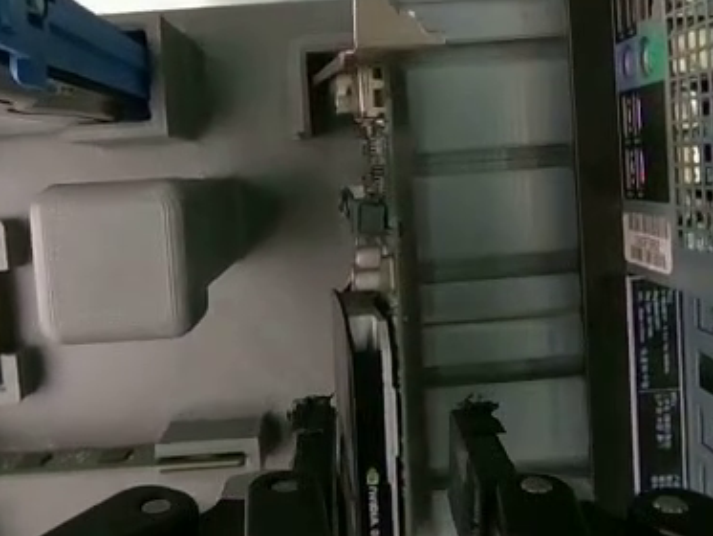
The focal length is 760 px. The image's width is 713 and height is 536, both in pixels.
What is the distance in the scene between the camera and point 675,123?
21.6cm

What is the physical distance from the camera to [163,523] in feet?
0.321

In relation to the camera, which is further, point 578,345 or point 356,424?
point 578,345

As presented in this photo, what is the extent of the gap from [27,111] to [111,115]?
1.54 inches

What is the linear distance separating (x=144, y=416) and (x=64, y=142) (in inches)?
4.10

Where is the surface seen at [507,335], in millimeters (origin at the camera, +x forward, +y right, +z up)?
(285, 56, -25)

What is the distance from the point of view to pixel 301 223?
274 mm

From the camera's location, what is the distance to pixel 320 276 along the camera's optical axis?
10.90 inches

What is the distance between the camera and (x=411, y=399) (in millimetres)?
286

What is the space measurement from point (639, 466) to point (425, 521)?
0.081 metres

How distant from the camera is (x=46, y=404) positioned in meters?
0.280

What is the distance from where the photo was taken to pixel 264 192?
0.273 m

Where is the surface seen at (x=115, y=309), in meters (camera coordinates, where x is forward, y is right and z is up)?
(0.134, -0.043, -0.007)

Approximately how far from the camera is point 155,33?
225 mm

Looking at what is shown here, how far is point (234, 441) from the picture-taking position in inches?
10.24

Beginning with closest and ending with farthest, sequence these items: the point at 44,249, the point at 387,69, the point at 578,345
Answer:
1. the point at 44,249
2. the point at 387,69
3. the point at 578,345

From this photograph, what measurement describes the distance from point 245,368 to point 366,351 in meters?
0.090

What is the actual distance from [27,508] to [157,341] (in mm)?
80

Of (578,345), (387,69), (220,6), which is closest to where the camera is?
(387,69)

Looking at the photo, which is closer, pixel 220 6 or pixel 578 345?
pixel 220 6

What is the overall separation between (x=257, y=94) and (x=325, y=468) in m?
0.178

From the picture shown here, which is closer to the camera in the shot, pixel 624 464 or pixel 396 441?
pixel 396 441

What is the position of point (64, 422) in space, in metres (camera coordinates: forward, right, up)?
(0.281, -0.108, -0.056)
